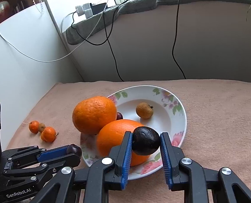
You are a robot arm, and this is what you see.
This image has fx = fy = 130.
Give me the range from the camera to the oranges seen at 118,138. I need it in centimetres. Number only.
14.7
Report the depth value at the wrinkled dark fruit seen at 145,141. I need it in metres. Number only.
0.109
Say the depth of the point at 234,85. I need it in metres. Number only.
0.207
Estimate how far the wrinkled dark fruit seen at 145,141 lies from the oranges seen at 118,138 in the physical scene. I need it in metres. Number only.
0.047
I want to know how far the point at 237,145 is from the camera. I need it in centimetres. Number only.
13.3
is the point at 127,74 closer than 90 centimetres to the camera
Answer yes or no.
yes
